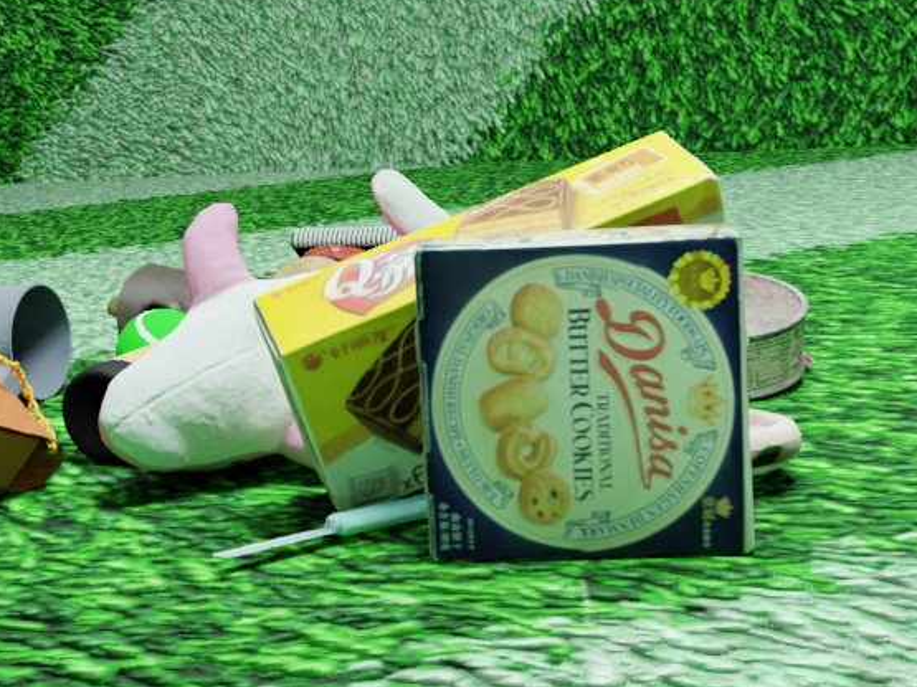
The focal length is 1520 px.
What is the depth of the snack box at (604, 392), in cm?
68.3
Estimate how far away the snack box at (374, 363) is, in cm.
76.1
